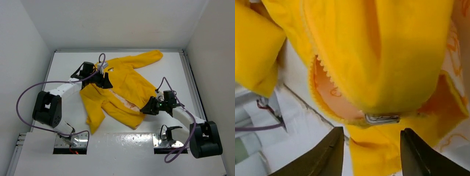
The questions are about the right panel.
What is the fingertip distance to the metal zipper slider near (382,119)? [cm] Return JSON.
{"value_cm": 2.3}
